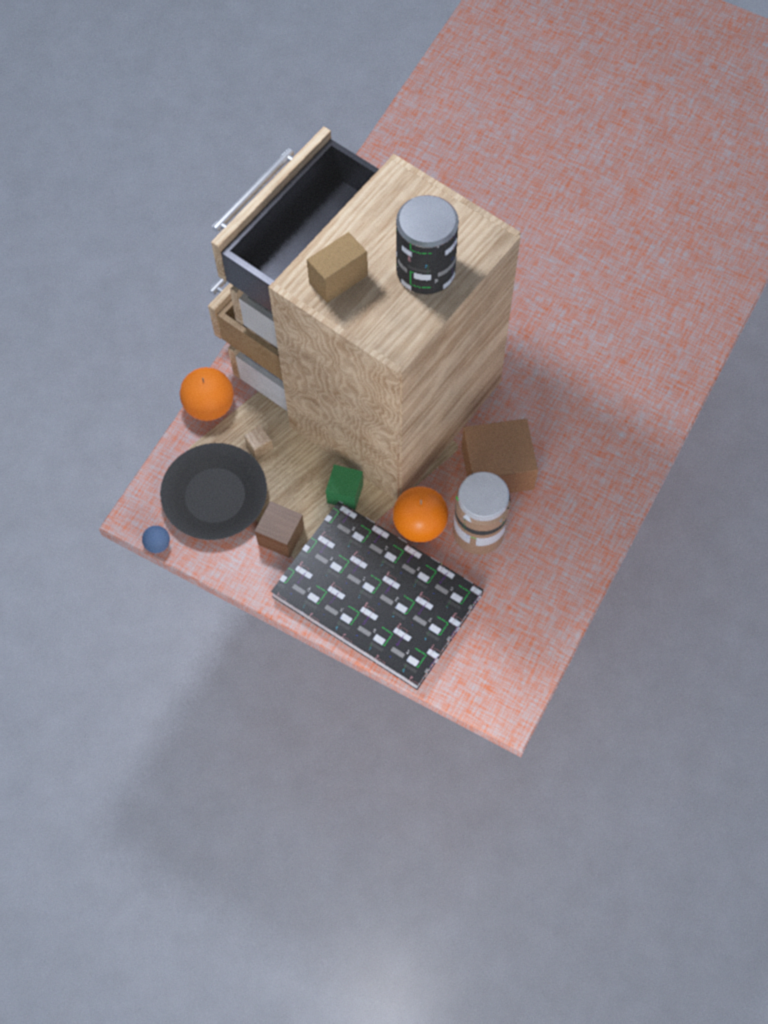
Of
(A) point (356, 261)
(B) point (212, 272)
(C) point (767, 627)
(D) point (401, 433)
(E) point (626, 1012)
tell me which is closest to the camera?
(A) point (356, 261)

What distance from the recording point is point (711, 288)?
7.143ft

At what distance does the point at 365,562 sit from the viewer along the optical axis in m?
1.97

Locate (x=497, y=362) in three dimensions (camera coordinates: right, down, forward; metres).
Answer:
(0.165, -0.217, 2.030)

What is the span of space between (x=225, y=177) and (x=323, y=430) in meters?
1.27

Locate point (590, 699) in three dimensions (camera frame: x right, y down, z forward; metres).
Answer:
(0.383, 0.348, 2.598)

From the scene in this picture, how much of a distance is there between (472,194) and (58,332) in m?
1.07

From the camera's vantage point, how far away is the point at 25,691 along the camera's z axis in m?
2.61

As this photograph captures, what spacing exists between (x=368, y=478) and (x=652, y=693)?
860mm

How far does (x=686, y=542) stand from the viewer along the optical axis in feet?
8.94

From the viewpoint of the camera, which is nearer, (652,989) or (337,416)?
(337,416)

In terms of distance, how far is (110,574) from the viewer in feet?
8.88

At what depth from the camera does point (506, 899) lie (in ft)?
8.05

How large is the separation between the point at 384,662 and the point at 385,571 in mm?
133

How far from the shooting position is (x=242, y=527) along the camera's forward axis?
2.00 metres

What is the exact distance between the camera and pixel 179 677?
2.62 metres

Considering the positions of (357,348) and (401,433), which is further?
(401,433)
